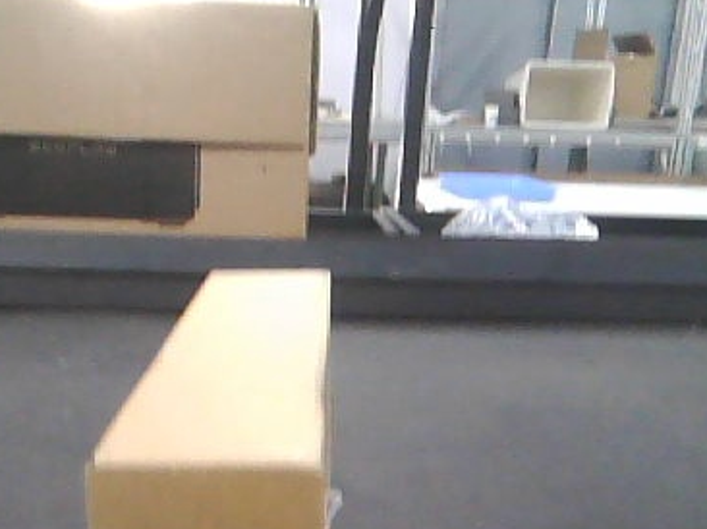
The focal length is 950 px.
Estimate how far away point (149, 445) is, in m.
0.224
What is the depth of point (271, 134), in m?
0.925
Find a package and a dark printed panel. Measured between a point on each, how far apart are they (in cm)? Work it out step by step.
Package: pixel (213, 441), depth ≈ 22.7 cm
Dark printed panel: pixel (72, 178), depth ≈ 92.9 cm
Gap across the image ≈ 26.1 cm
Depth gap = 92.9 − 22.7 = 70.2 cm
Total distance = √(gap across the image² + depth gap²) = √(26.1² + 70.2²) = 74.9 cm
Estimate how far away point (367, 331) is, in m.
0.914
